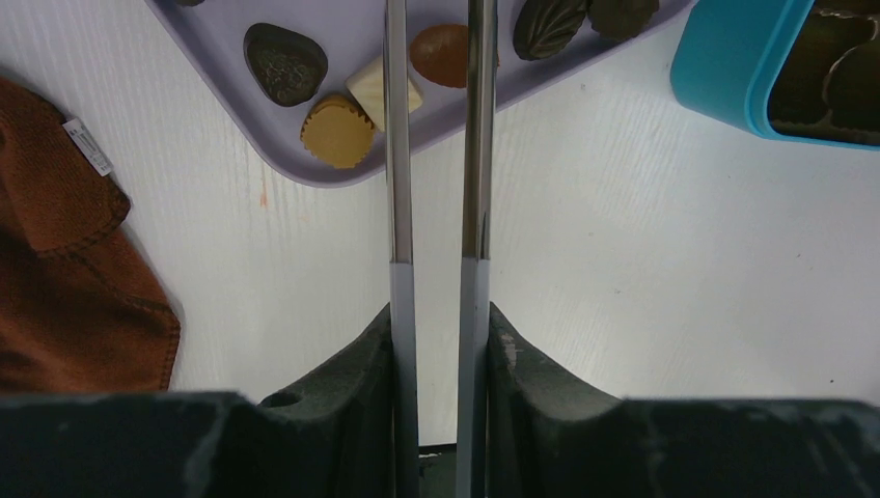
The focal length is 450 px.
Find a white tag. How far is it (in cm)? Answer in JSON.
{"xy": [78, 132], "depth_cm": 18.7}
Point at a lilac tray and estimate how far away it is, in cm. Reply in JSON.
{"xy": [344, 23], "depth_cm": 18.5}
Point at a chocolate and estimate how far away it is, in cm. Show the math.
Pixel: (285, 56)
Opposite edges: (271, 99), (293, 32)
Size in pixels = √((293 - 271)² + (99 - 32)²) = 71 px
Real size ≈ 2.8 cm
Depth = focal length · real size / size in pixels = 450 · 2.8 / 71 = 17.7 cm
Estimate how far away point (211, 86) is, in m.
0.177
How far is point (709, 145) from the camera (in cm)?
25.0
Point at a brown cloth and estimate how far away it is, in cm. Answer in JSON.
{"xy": [89, 326], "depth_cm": 21.6}
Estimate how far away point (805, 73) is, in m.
0.198
